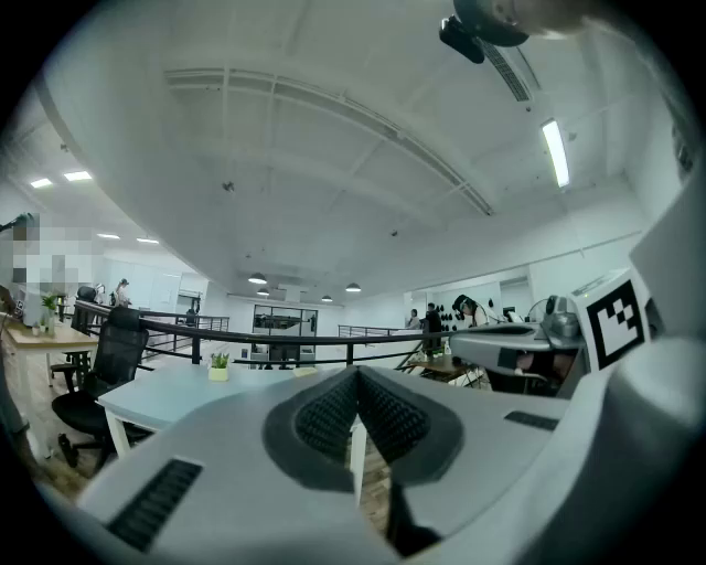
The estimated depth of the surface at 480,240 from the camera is 3.00 m.
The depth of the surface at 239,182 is 2.41 m.
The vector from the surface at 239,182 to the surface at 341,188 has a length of 1.89 m.
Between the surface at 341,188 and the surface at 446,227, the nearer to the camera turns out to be the surface at 341,188.
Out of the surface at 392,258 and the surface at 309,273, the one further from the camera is the surface at 309,273.
